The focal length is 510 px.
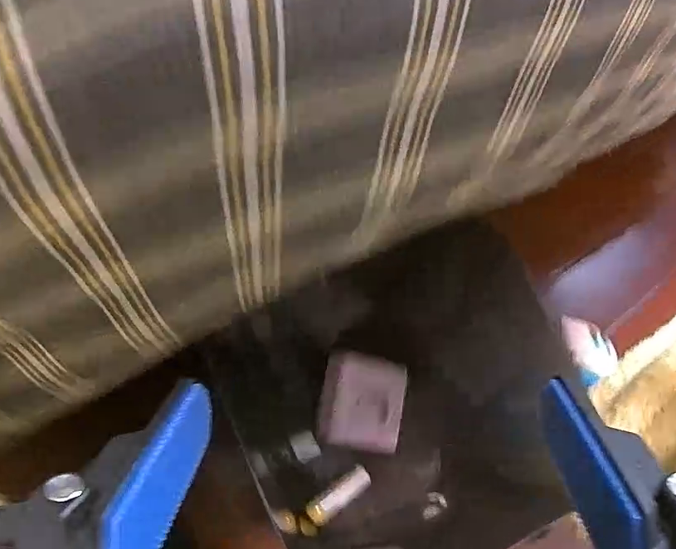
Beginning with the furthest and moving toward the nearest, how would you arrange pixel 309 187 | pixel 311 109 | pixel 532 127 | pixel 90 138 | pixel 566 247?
1. pixel 566 247
2. pixel 532 127
3. pixel 309 187
4. pixel 311 109
5. pixel 90 138

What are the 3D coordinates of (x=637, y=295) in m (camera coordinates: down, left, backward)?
(0.030, -0.373, -0.562)

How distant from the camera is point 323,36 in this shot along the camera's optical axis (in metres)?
0.082

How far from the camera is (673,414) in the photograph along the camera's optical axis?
286mm

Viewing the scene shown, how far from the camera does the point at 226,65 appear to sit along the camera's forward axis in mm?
78

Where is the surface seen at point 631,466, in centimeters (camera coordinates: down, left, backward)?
(3.3, -4.8, -7.0)

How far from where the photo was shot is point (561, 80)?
0.133m

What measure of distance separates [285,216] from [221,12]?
0.209 ft

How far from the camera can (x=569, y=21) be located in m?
0.109

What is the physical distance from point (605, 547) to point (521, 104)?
4.58 inches

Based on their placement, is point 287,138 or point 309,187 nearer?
point 287,138

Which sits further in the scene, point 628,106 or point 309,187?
point 628,106

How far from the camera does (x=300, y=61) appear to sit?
85mm

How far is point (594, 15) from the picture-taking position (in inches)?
4.37

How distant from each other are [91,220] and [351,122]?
0.188 ft

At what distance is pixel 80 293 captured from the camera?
0.111 meters

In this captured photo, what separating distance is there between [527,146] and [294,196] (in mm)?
91

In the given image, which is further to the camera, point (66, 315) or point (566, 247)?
point (566, 247)

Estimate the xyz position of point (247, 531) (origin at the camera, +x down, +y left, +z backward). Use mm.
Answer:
(229, 83, -409)

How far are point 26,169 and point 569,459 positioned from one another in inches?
4.38

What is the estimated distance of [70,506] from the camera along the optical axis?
0.217ft

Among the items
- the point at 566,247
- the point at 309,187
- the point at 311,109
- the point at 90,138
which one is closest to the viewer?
the point at 90,138

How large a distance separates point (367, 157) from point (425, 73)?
0.026 metres
